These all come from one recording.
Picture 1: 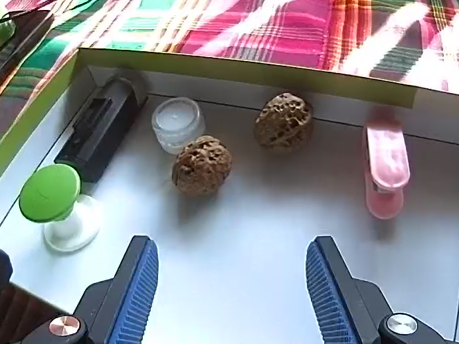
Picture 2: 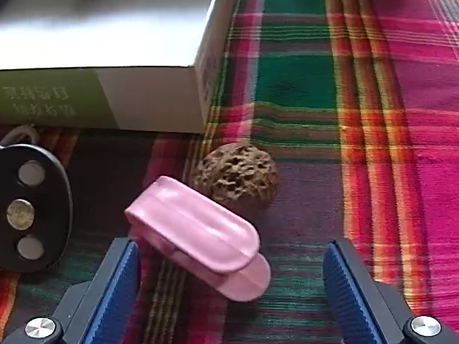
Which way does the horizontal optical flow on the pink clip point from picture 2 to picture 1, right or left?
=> Right.
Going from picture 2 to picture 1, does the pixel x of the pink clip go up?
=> Yes.
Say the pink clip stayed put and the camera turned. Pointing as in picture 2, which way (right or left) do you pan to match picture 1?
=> Left.
